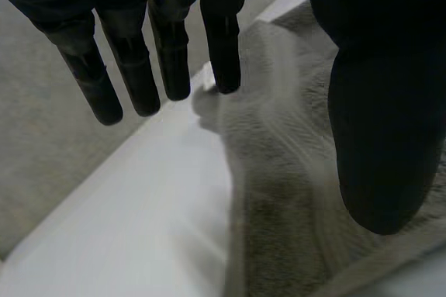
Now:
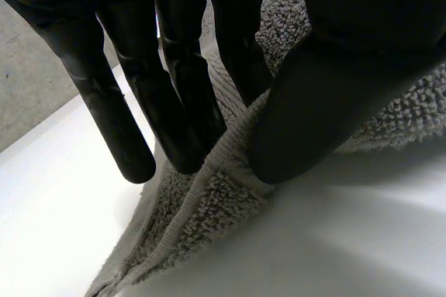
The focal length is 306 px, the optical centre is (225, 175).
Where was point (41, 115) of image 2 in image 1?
[116, 143]
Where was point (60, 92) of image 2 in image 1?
[130, 122]
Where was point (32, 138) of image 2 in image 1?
[112, 165]
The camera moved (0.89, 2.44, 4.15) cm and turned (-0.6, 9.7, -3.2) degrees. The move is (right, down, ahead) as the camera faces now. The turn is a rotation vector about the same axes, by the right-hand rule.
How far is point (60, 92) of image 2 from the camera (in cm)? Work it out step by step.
Match in image 1: (130, 122)
Lens distortion: small
With the camera's turn undone = (130, 122) rotated by (0.6, -9.7, 3.2) degrees = (73, 108)
Disparity in y = 108 - 92 = 16 px
Pixels from centre = 108 - 175 = -67 px
Depth = (focal length × move down - pixels from centre × move ahead) / disparity = (306 × 2.44 - (-67) × 4.15) / 16 = (746.64 - (-278.05)) / 16 = 1024.69 / 16 = 64.0 cm
